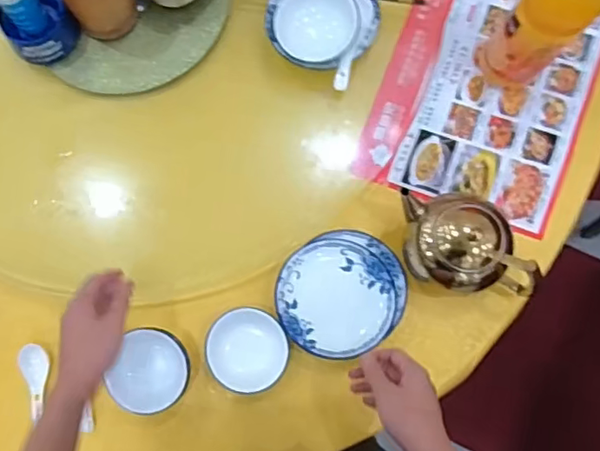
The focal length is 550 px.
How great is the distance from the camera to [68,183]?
0.808m

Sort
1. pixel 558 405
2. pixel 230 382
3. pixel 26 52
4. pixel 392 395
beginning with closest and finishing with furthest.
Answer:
pixel 392 395, pixel 230 382, pixel 26 52, pixel 558 405

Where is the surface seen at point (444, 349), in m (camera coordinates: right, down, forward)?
(0.197, 0.176, 0.804)

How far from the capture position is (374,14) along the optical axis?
0.823 m

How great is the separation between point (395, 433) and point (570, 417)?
55.8 cm

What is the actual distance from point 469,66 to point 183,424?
0.674 metres

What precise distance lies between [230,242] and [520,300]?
0.410 metres

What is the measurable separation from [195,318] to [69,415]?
11.21 inches

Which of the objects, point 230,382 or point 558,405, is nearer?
point 230,382

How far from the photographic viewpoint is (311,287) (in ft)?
2.520

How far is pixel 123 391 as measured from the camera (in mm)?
704

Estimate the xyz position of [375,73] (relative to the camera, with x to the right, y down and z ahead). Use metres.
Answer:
(0.108, -0.226, 0.867)

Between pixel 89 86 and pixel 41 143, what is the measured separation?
0.115m

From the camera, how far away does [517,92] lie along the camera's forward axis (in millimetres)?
879

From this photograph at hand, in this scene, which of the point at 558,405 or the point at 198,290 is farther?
the point at 558,405

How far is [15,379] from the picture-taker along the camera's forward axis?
2.515 ft

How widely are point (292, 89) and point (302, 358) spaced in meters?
0.401

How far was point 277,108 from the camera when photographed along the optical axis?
85.2cm

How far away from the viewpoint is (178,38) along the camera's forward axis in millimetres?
855

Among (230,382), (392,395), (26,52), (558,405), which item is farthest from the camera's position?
(558,405)

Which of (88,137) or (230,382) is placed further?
(88,137)

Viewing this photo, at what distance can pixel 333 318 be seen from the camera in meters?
0.761

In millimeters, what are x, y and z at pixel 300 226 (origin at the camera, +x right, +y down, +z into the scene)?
(-2, 3, 826)
